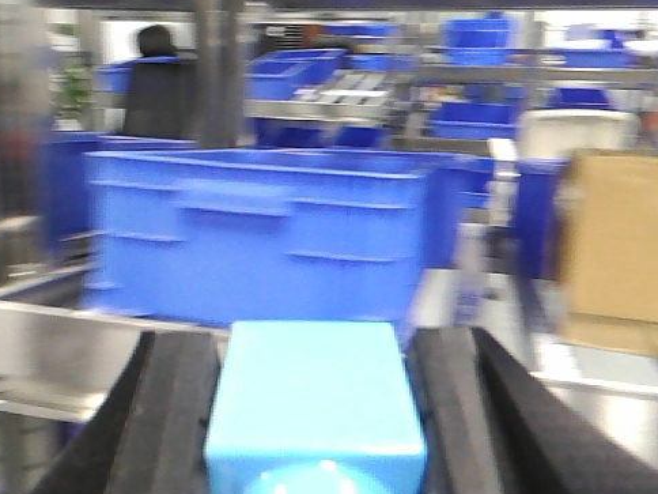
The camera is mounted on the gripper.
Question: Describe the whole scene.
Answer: A light-blue block sits between two dark gripper fingers at the bottom of the view. Behind it, out of focus, a large blue plastic bin rests on a metal surface, with a brown cardboard box off to the right. More blue bins are on metal shelving in the background.

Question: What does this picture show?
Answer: It shows a light-blue block between dark gripper fingers, with blue plastic bins, a brown box and metal shelves blurred behind it.

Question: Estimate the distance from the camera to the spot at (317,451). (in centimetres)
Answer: 8.8 cm.

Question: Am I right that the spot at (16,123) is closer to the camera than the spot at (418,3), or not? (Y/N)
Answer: Y.

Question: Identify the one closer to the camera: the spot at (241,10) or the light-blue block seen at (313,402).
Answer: The light-blue block seen at (313,402).

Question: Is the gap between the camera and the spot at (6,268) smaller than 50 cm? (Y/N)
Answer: N.

